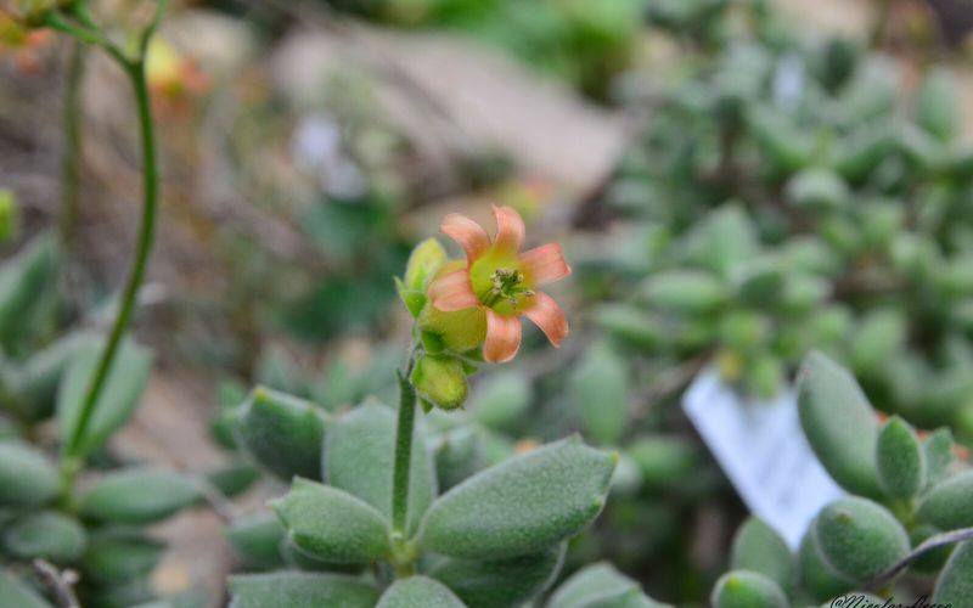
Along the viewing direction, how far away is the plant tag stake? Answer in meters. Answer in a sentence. As far as I can tell, the plant tag stake is 0.330m from the camera.
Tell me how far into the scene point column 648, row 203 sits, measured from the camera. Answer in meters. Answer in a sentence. Looking through the camera, point column 648, row 203 is about 0.429m away.
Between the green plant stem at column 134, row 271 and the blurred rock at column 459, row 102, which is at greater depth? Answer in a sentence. When the green plant stem at column 134, row 271 and the blurred rock at column 459, row 102 are compared by camera distance, the farther is the blurred rock.
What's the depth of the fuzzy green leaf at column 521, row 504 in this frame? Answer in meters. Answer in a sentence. The camera is separated from the fuzzy green leaf at column 521, row 504 by 0.243m.
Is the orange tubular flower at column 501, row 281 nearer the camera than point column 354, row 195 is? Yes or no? Yes
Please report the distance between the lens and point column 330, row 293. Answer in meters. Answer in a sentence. The distance between the lens and point column 330, row 293 is 0.517m.
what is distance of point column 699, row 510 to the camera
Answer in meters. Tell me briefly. Point column 699, row 510 sits 0.388m from the camera.
